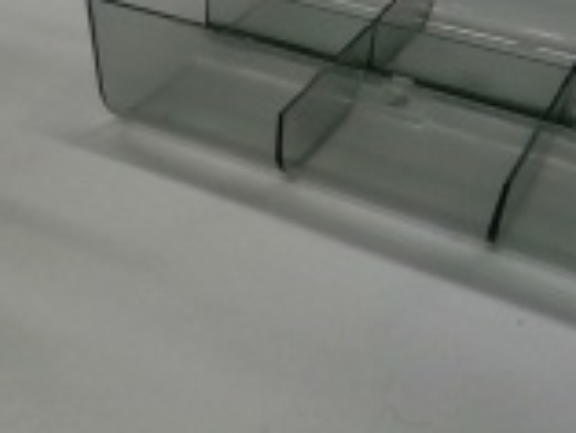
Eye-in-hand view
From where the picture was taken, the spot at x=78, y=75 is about 27.0 cm away.
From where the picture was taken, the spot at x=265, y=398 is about 16.9 cm away.
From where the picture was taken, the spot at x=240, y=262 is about 20.1 cm away.
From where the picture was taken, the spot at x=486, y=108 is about 17.8 cm away.
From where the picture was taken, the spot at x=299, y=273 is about 19.9 cm away.
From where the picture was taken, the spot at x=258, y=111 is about 21.2 cm away.
